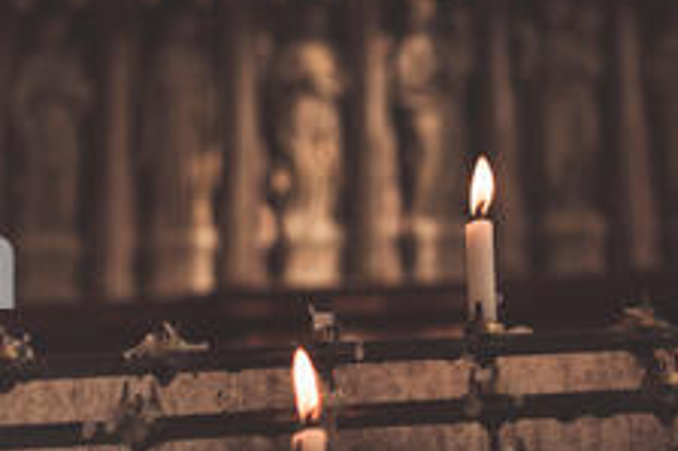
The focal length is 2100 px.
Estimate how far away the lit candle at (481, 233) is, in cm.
267.6
